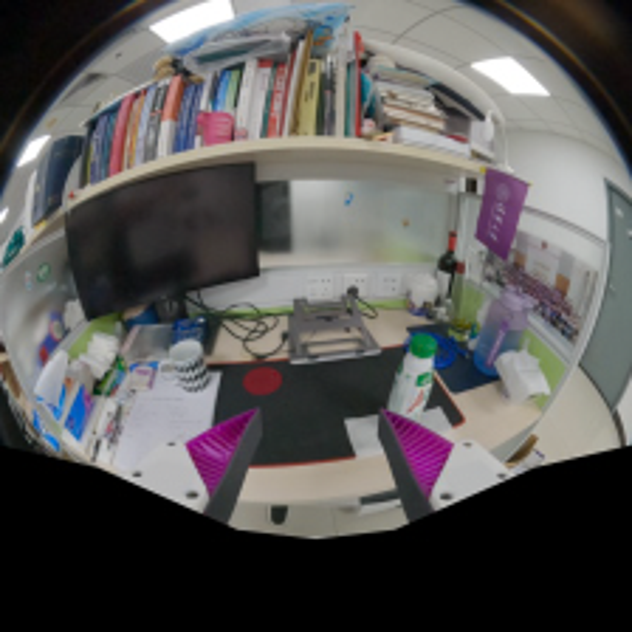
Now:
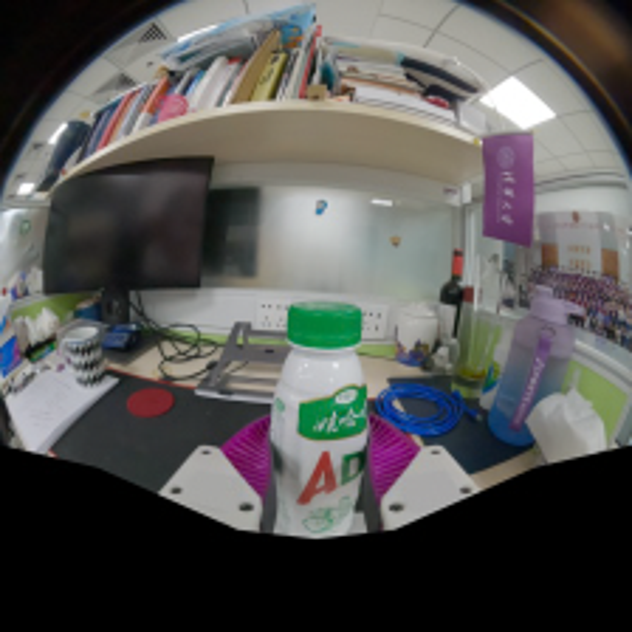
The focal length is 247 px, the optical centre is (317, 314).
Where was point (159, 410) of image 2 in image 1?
[275, 385]
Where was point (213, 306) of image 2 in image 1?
[266, 286]
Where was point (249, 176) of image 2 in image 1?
[285, 174]
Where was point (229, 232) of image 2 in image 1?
[272, 224]
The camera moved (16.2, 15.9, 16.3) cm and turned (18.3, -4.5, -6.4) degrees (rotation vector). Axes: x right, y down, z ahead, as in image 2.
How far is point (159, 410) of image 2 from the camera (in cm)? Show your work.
In image 1: (275, 385)
Lens distortion: too large to triangulate
Depth ≈ 29.8 cm
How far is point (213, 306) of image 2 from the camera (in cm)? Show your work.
In image 1: (266, 286)
Lens distortion: too large to triangulate
Depth ≈ 57.7 cm
